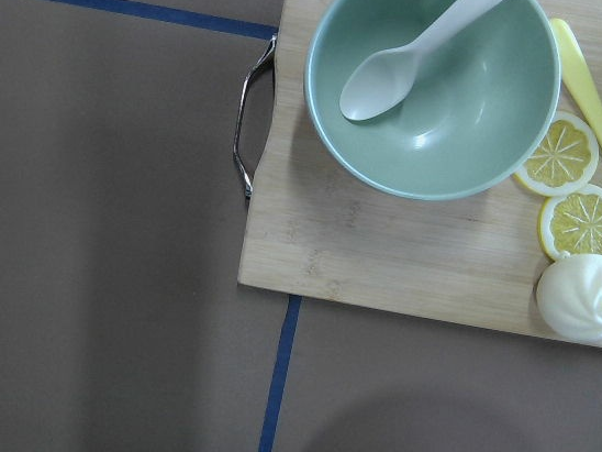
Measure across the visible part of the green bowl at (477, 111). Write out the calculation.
True size: about 13.7 cm
Edge pixels: (331, 5), (533, 149)
Size in pixels = sqrt((533 - 331)^2 + (149 - 5)^2) = 248 px
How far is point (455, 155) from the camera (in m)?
0.314
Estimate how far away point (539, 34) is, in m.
0.283
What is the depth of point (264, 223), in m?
0.357
